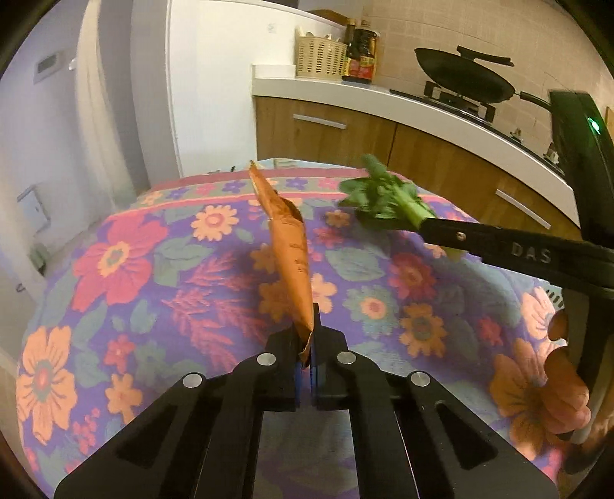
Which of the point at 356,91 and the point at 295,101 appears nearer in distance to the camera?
the point at 356,91

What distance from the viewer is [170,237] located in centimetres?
20.3

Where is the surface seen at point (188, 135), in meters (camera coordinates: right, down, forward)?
(-0.273, -0.273, 0.447)

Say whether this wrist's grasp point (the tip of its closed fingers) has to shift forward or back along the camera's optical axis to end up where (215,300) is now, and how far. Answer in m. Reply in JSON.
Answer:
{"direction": "forward", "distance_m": 0.028}

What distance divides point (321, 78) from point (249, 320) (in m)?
0.729

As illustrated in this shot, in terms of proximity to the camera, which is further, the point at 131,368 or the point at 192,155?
the point at 192,155

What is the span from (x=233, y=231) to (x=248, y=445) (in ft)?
0.616

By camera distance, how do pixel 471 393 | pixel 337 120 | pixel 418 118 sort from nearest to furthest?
1. pixel 471 393
2. pixel 418 118
3. pixel 337 120

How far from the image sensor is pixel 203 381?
0.067 m

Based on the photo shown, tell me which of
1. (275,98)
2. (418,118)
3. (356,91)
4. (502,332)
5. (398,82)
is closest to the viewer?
(502,332)

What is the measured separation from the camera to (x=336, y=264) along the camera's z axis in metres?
0.188

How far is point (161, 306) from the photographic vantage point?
15.0 centimetres

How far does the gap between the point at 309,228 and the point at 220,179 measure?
152 mm

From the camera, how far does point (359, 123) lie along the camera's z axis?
0.433m

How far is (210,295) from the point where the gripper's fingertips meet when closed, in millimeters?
76

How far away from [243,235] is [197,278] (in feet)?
0.190

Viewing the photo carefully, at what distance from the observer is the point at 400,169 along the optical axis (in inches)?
17.36

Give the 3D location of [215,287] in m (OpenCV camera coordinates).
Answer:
(-0.068, 0.025, 0.166)

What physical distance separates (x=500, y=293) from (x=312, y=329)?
0.197 m

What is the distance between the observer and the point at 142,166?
65.2cm

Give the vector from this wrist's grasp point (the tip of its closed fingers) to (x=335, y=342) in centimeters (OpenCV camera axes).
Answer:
(1.2, 0.2, -3.9)

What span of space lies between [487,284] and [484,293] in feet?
0.043

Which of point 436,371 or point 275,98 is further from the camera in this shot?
point 275,98

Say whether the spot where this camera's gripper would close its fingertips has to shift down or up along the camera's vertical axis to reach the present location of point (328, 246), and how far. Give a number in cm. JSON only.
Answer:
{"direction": "up", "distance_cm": 4.1}

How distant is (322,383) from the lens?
71 millimetres

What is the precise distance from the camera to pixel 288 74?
555 mm

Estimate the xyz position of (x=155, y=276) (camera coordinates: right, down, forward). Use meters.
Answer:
(-0.127, 0.019, 0.169)
